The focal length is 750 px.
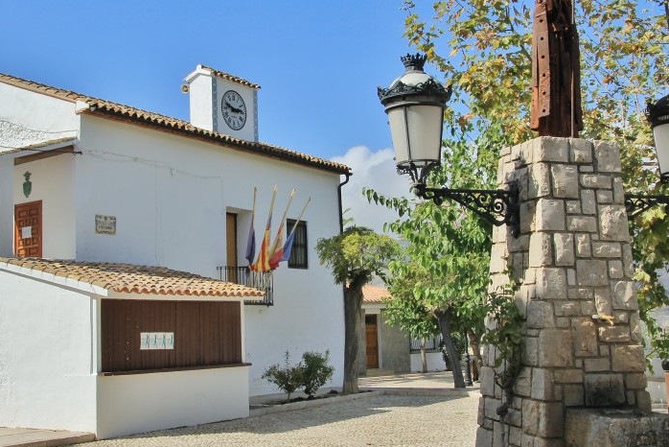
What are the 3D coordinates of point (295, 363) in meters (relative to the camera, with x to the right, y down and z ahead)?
(-0.92, 3.28, 17.72)

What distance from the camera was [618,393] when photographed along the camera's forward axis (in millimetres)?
4979

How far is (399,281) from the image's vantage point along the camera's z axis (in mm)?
17885

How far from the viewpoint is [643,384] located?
5.07 meters

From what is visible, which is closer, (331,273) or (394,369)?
(331,273)

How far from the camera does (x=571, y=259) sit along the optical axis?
5034 millimetres

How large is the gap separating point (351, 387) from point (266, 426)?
16.2ft

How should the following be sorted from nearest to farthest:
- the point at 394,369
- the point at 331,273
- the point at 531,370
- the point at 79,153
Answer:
the point at 531,370, the point at 79,153, the point at 331,273, the point at 394,369

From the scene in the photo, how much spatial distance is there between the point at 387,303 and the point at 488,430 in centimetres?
1830

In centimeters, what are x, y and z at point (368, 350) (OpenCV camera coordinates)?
(116, 435, 2589)

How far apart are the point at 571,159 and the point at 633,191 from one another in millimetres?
6783

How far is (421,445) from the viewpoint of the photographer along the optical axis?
1079 cm

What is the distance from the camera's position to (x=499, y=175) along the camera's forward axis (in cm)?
566

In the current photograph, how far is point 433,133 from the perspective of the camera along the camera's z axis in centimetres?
512

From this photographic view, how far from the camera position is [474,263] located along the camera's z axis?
1115 cm

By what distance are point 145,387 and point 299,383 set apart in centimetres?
466

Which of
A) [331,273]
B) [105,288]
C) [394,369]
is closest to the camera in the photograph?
[105,288]

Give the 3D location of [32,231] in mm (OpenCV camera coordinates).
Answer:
(-5897, 160, 14446)

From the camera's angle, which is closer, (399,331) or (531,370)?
(531,370)

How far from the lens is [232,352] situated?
1398cm

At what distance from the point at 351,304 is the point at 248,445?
6.74 meters

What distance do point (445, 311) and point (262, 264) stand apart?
620 centimetres

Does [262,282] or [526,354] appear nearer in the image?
[526,354]
